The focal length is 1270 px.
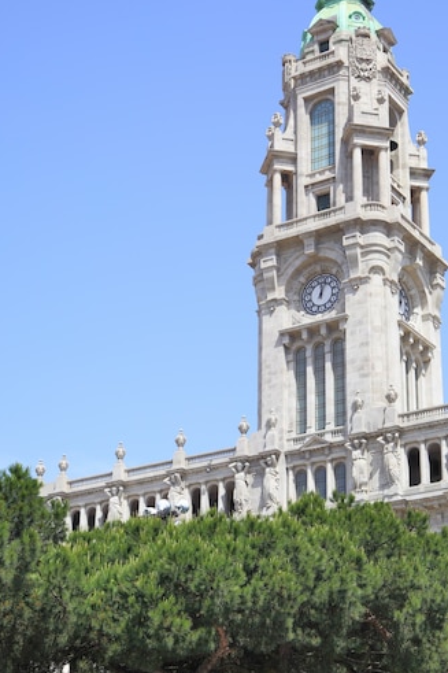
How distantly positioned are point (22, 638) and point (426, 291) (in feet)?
154

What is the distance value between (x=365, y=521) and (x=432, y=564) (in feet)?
8.18

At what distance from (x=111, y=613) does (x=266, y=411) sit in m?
37.1

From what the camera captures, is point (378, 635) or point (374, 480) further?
point (374, 480)

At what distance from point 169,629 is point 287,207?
47760mm

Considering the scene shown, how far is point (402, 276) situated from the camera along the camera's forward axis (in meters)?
75.6

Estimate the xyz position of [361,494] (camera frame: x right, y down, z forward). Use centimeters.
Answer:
(702, 807, 6486)

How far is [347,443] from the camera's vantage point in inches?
2647

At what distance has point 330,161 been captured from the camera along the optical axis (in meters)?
77.9

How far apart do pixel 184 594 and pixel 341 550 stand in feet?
16.7

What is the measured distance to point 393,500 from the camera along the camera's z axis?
6328 cm

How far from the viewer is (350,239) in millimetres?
72229

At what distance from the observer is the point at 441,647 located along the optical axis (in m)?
37.2

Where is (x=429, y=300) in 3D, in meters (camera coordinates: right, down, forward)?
(12.57, -2.18, 77.42)

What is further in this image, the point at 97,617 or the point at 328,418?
the point at 328,418

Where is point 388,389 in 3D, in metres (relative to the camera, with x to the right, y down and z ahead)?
(8.89, 2.89, 68.46)

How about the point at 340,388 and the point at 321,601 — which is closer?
the point at 321,601

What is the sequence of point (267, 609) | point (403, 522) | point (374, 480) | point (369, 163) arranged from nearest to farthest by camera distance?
point (267, 609) < point (403, 522) < point (374, 480) < point (369, 163)

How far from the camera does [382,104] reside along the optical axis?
254 feet

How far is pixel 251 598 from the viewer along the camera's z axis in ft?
117

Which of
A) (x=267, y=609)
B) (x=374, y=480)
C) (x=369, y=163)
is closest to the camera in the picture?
(x=267, y=609)

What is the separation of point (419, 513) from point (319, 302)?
30.7m

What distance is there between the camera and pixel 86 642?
3731 cm
